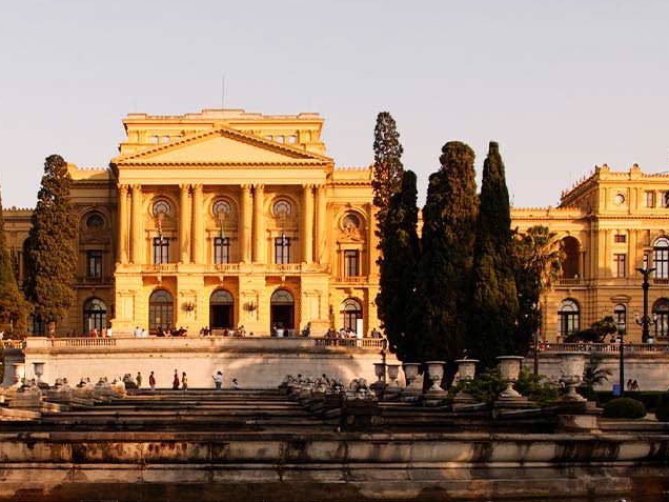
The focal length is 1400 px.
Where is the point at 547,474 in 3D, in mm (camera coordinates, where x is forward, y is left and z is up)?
(21956, -3287, -3456)

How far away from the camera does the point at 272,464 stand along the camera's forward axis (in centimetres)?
2109

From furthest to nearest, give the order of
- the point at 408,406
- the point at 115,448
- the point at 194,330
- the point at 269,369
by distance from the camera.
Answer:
1. the point at 194,330
2. the point at 269,369
3. the point at 408,406
4. the point at 115,448

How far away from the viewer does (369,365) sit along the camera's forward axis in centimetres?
6522

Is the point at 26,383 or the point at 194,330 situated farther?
the point at 194,330

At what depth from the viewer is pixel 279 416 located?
105 ft

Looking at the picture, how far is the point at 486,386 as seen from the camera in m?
37.4

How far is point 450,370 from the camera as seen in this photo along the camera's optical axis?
48.2m

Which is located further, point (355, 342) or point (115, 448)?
point (355, 342)

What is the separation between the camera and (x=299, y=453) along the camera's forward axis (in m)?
21.1

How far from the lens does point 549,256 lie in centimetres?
7406

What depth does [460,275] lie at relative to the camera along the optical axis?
162ft

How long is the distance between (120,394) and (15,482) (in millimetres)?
26440

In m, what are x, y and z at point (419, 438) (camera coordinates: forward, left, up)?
(21.41, -1.28, -2.85)

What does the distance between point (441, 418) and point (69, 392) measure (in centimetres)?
1650

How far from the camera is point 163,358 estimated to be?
210ft

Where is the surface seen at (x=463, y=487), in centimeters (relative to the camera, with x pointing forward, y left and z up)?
(2140, -195, -359)

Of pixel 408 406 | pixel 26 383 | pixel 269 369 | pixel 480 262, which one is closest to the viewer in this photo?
pixel 408 406

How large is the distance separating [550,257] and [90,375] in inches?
999

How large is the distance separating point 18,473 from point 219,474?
119 inches

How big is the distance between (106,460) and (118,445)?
0.28m

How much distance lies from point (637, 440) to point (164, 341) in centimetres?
4355

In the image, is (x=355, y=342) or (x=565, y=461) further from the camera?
(x=355, y=342)
